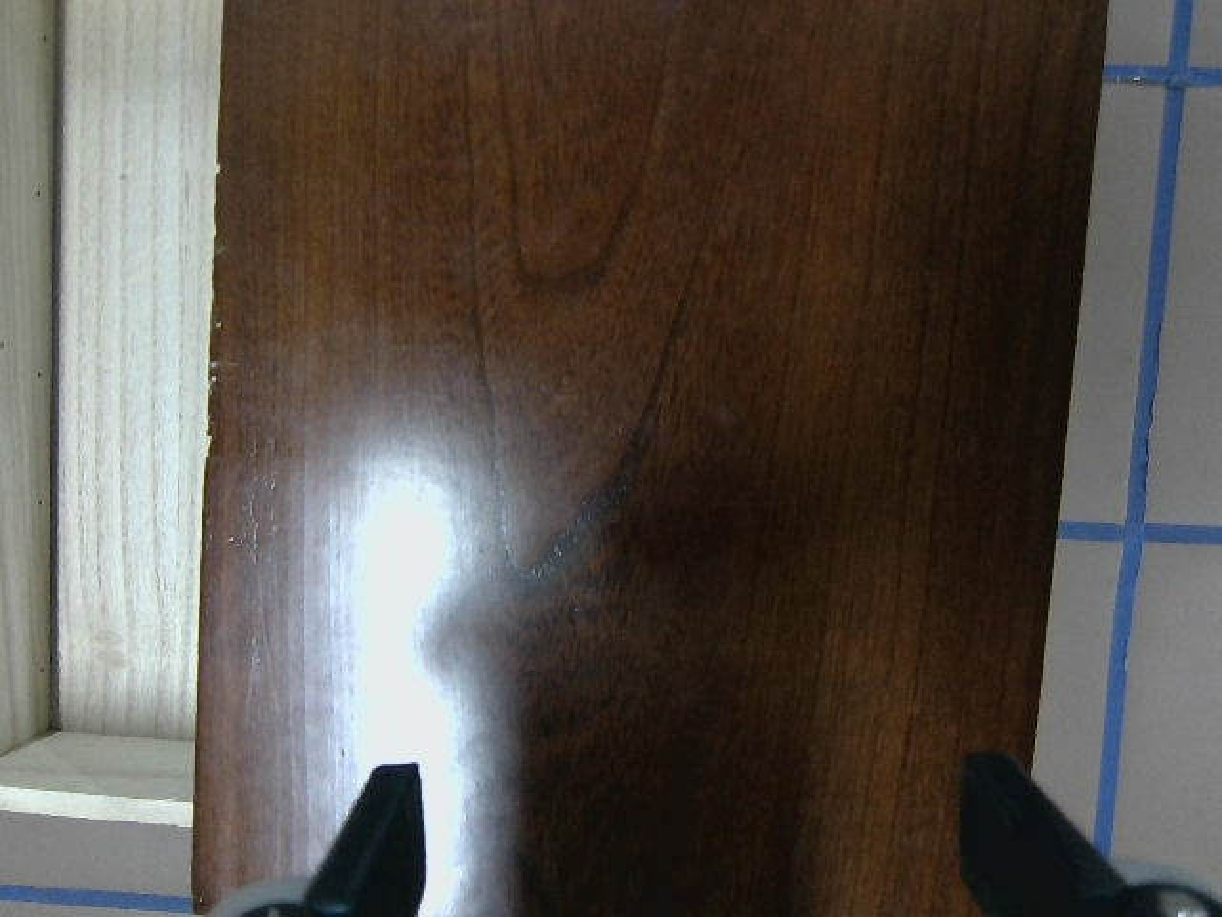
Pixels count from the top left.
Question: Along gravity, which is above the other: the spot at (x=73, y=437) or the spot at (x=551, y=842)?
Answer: The spot at (x=551, y=842) is higher.

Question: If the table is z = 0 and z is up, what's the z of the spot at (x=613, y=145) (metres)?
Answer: Its height is 0.212 meters.

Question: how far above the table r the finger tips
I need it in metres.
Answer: The drop is 0.323 meters.

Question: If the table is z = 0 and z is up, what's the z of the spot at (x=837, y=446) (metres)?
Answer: It's 0.213 meters up.

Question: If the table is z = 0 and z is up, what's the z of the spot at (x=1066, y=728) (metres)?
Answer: Its height is 0.000 meters.

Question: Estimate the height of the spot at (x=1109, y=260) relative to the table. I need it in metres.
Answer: Its height is 0.000 meters.

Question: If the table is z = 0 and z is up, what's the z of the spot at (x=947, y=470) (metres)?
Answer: It's 0.214 meters up.

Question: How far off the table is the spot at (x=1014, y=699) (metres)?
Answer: Its height is 0.213 meters.

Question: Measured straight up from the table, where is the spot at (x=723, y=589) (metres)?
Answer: Its height is 0.213 meters.

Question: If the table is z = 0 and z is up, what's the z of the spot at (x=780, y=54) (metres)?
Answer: Its height is 0.212 meters.

